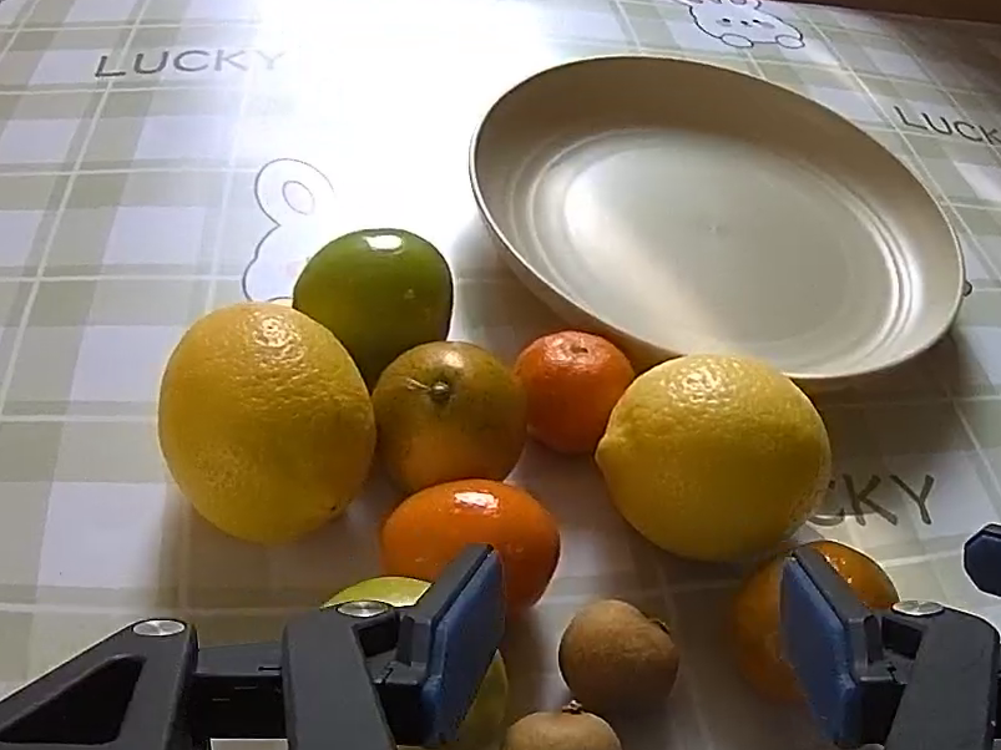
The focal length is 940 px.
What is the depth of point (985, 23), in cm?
68.6
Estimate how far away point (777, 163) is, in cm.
40.5
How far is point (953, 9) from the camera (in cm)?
68.5
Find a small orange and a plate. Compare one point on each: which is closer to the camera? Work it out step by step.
Small orange: at (440, 520), depth ≈ 21.1 cm
Plate: at (682, 204), depth ≈ 37.1 cm
Depths: 21.1 < 37.1
Closer to the camera: small orange
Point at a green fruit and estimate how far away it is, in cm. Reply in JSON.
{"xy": [378, 289], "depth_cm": 25.1}
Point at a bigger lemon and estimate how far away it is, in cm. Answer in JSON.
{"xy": [267, 419], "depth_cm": 19.9}
